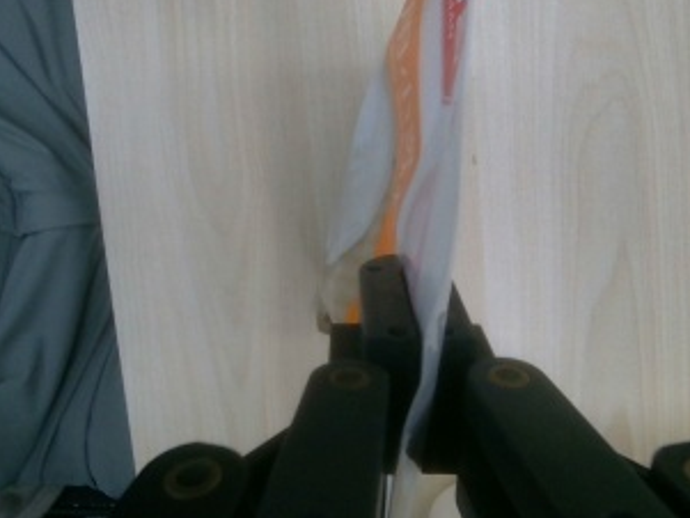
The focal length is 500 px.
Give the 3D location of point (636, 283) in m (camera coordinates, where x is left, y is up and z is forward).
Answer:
(-0.144, -0.012, 0.244)

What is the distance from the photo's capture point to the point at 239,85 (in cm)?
24.2

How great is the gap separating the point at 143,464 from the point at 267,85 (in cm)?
20.9

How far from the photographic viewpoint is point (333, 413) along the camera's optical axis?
0.065 m

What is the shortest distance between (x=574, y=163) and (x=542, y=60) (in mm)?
51

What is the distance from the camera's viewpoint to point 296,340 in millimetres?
256

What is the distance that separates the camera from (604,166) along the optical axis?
239 millimetres

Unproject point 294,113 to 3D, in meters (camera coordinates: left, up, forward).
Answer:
(0.024, 0.071, 0.243)

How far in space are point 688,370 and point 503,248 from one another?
0.371 feet

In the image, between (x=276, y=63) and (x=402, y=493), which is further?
(x=276, y=63)

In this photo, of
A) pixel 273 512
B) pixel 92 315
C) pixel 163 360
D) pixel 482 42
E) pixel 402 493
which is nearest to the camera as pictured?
pixel 273 512

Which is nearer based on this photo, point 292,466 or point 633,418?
point 292,466

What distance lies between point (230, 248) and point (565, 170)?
0.170 meters

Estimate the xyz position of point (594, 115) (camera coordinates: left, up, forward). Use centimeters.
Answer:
(-12.0, 6.9, 23.6)

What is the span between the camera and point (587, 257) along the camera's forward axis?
0.800 feet

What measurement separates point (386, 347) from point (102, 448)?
33.6cm

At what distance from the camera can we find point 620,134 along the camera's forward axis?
237 millimetres

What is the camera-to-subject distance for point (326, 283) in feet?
0.795

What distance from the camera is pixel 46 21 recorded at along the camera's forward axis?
0.294 metres

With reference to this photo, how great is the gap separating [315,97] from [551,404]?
206 millimetres

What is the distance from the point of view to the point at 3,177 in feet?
0.993

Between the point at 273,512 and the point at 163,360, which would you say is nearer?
the point at 273,512

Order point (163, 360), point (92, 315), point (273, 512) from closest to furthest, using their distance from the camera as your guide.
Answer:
point (273, 512)
point (163, 360)
point (92, 315)
